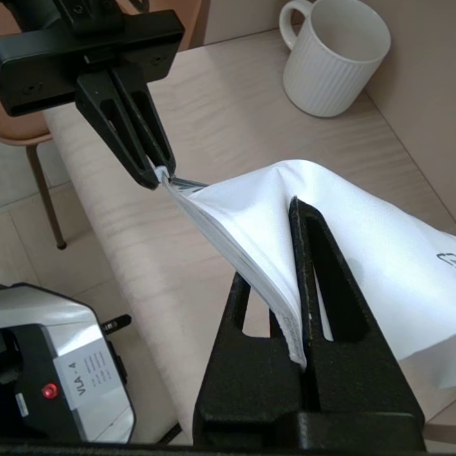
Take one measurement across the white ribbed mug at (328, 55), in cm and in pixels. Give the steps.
Actual size ≈ 10.4 cm
Edge pixels: (288, 58), (386, 52)
Size in the image = √((386 - 288)² + (58 - 52)²) = 98 px
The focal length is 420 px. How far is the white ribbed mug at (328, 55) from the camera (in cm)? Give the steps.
Distance from the camera = focal length · actual size / size in the image = 420 · 10.4 / 98 = 44.6 cm
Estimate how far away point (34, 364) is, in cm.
81.8
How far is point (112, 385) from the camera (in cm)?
82.4
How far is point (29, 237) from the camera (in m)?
1.215
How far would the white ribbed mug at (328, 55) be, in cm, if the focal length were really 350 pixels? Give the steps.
Distance from the camera = focal length · actual size / size in the image = 350 · 10.4 / 98 = 37.1 cm
